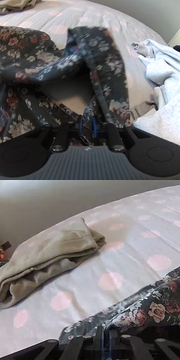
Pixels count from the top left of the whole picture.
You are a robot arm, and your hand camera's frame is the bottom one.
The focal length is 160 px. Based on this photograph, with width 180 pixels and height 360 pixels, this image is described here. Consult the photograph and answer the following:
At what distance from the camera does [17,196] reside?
161.9cm

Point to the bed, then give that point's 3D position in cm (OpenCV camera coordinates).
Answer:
(127, 238), at (14.2, -12.3, 59.5)

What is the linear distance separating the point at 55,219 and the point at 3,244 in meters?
0.76

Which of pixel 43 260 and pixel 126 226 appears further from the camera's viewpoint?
pixel 126 226

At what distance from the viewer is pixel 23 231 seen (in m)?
1.87

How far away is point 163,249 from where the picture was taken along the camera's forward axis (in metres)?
0.47

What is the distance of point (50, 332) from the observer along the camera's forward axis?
37.2 centimetres

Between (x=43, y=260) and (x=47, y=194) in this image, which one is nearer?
(x=43, y=260)

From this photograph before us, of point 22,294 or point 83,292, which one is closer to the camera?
point 83,292

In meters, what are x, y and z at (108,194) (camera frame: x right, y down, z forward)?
(0.202, -0.932, 1.793)

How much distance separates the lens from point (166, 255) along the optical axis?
17.32 inches

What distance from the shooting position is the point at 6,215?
5.569ft

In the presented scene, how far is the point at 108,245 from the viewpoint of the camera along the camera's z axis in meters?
0.60

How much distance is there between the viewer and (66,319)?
38.9 centimetres

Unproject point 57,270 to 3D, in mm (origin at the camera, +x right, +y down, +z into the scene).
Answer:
(-109, 1, 533)

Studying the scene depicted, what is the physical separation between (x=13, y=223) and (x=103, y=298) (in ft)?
5.99

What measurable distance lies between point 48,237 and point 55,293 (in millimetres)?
574

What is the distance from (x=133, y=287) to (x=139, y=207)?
63.4 cm
